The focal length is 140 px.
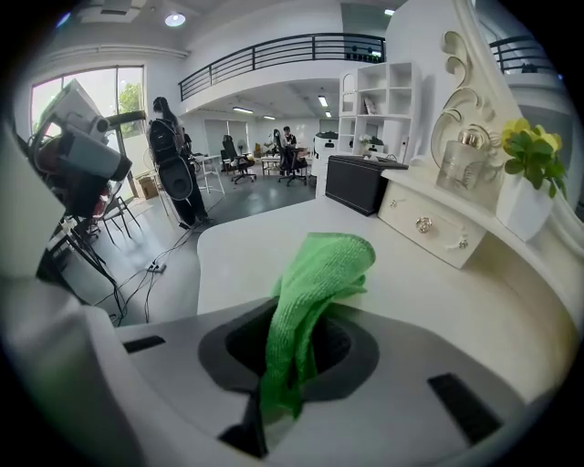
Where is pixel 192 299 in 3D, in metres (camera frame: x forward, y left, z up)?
(0.871, 0.763, -0.533)

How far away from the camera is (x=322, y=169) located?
1.690 m

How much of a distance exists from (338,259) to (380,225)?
19.5 centimetres

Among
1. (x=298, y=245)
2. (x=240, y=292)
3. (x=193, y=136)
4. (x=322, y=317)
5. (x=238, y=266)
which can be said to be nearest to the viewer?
(x=322, y=317)

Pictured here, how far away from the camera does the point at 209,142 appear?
13.244ft

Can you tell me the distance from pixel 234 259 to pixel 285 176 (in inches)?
141.36

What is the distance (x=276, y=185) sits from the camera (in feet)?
9.386

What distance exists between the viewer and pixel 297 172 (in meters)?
3.170

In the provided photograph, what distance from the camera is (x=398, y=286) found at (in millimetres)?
123

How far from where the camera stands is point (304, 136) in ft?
14.885

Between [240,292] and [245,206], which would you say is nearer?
[240,292]

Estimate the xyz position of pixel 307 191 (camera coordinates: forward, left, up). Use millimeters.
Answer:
(2470, -305, 721)

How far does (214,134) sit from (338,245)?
5.884m

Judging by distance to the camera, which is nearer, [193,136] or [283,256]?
[283,256]

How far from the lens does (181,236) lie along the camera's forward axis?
1.499 meters

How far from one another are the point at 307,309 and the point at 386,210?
0.230m

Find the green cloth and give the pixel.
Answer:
[314, 273]

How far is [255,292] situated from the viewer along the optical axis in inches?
4.98
